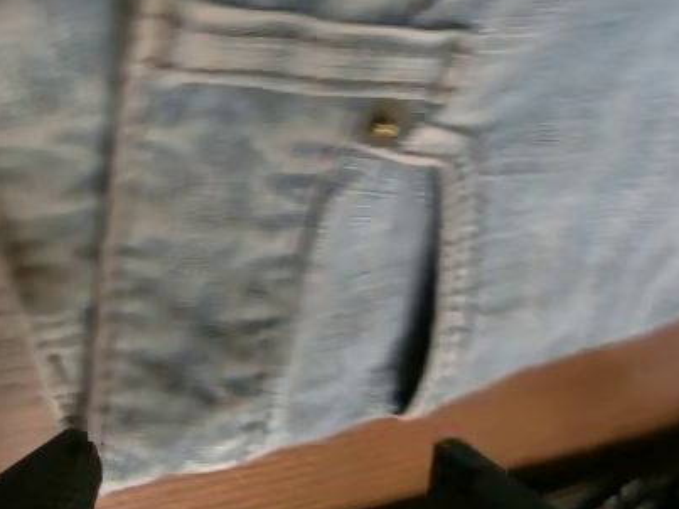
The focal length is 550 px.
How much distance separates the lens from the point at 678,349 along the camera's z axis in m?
0.319

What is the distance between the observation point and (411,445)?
0.810ft

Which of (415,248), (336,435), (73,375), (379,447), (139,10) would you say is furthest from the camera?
(379,447)

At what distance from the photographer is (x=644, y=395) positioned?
0.350 m

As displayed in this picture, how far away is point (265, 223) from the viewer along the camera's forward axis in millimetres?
122

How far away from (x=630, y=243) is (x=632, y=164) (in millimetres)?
44

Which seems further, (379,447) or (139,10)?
(379,447)

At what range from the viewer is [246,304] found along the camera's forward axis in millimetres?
137

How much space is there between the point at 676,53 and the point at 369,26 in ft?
0.302

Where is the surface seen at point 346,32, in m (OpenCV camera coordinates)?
(0.001, -0.041, 0.102)

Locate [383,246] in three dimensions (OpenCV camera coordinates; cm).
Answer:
(1.1, -0.2, 14.7)

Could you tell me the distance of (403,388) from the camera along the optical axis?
20.5cm

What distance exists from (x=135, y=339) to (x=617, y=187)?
14.9 centimetres

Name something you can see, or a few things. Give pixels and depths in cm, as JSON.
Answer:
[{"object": "small brass-coloured rivet", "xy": [386, 125], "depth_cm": 12.0}, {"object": "denim", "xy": [228, 248], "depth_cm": 12.2}]

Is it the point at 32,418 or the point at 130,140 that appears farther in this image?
the point at 32,418

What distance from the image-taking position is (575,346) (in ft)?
0.820

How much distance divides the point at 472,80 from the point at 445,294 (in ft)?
0.235

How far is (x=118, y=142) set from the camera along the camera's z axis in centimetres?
9.3
